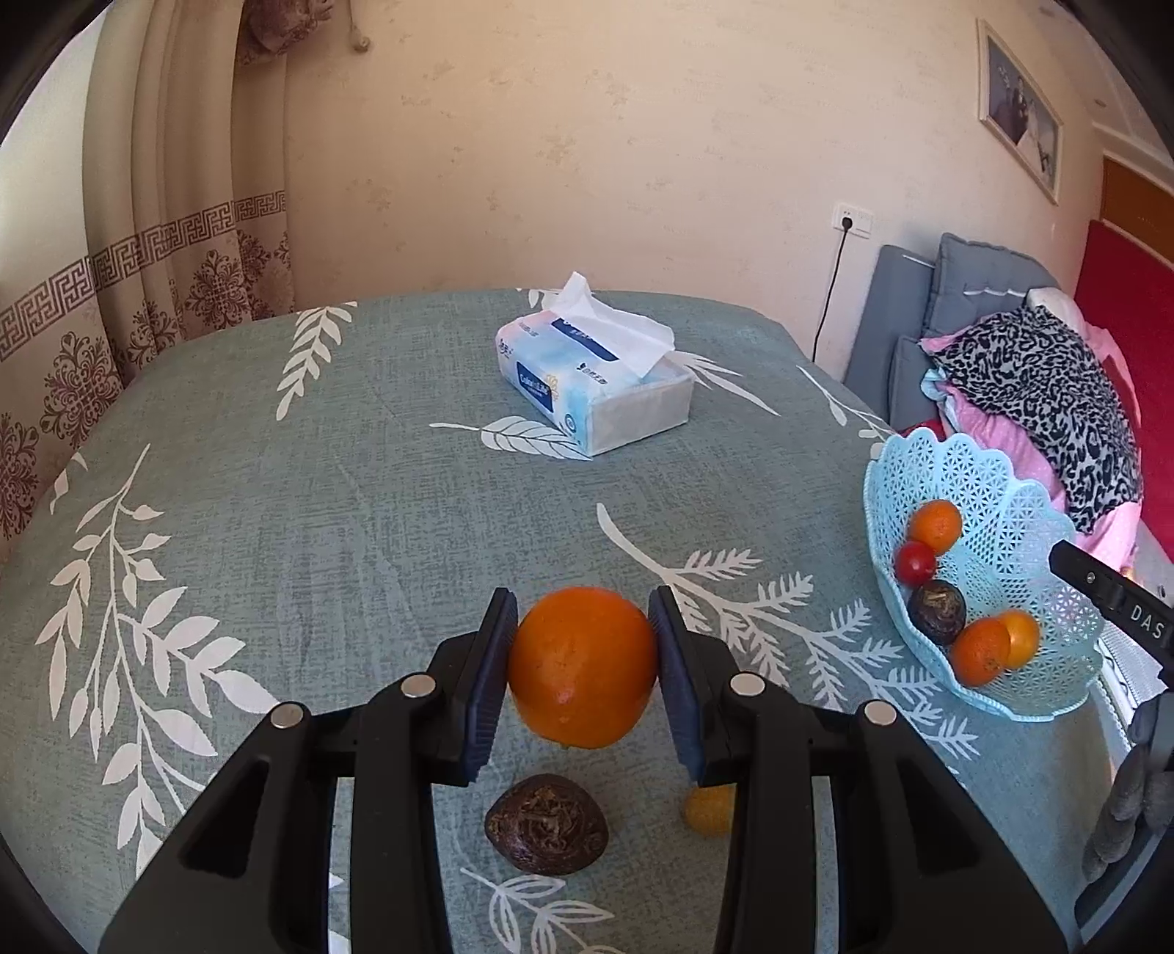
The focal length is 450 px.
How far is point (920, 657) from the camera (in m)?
0.160
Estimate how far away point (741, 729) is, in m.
0.068
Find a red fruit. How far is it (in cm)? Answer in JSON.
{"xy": [915, 564], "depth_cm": 21.1}
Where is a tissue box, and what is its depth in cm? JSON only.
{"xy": [564, 372], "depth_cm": 28.0}
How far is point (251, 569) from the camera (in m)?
0.191
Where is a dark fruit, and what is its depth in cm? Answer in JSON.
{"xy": [548, 826], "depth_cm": 11.5}
